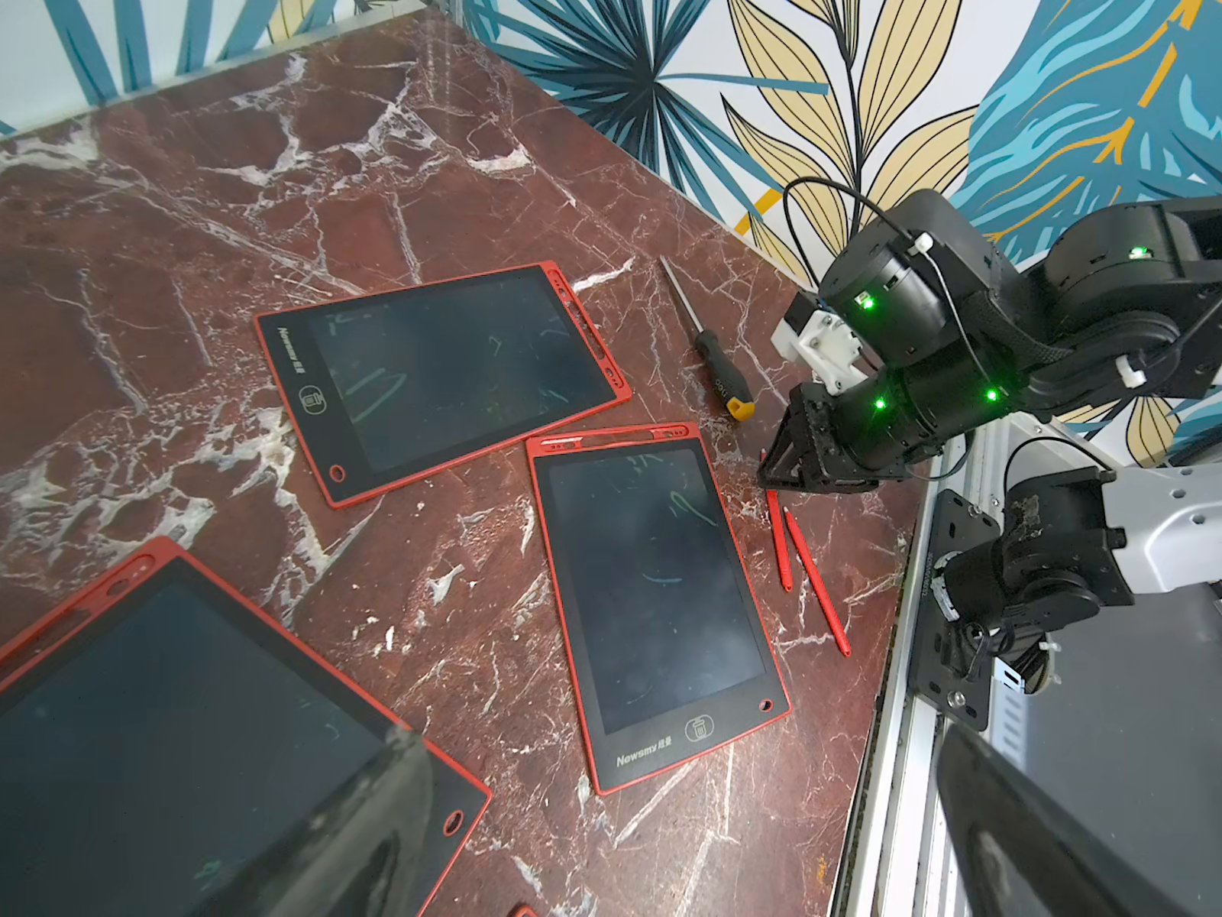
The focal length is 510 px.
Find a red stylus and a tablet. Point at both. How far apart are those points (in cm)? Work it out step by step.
Red stylus: at (819, 587), depth: about 41.5 cm
Tablet: at (427, 374), depth: about 37.2 cm
Offset across the image: about 33.4 cm
Depth offset = 41.5 - 37.2 = 4.3 cm
Distance = sqrt(offset across the image^2 + depth offset^2) = sqrt(33.4^2 + 4.3^2) = 33.7 cm
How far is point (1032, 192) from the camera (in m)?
0.501
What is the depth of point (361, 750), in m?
0.266
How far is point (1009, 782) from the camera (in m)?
0.077
